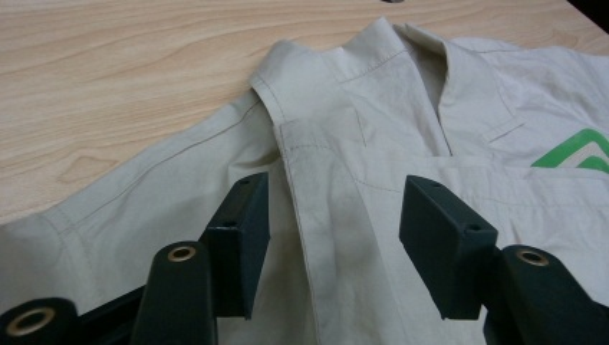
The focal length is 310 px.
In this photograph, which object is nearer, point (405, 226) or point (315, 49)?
point (405, 226)

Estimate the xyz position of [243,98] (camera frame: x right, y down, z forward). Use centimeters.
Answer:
(-3.1, -3.8, 16.2)

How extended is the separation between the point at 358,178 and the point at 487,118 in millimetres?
114

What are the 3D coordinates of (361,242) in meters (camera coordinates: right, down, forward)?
(0.021, 0.025, 0.113)

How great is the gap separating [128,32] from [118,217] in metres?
0.11

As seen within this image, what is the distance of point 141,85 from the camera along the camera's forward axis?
0.16 metres

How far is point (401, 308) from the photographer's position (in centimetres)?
12.8

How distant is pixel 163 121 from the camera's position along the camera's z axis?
0.486 ft

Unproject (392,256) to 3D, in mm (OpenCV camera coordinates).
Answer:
(39, 37, 135)

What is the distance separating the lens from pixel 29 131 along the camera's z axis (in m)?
0.13

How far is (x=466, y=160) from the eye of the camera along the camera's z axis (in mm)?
169

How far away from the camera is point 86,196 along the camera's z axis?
0.12m

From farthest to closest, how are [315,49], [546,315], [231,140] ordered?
[315,49], [231,140], [546,315]

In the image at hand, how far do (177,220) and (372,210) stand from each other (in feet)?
0.28

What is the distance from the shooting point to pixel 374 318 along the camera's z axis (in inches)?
4.57

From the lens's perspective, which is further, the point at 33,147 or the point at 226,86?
the point at 226,86

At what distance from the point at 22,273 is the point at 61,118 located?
0.224ft

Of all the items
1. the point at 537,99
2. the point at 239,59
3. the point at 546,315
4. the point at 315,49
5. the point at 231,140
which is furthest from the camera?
the point at 537,99

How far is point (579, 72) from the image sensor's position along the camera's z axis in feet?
0.86

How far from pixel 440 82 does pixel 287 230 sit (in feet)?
0.51

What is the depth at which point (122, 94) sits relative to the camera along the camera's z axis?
0.15 metres

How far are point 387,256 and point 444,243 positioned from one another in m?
0.06
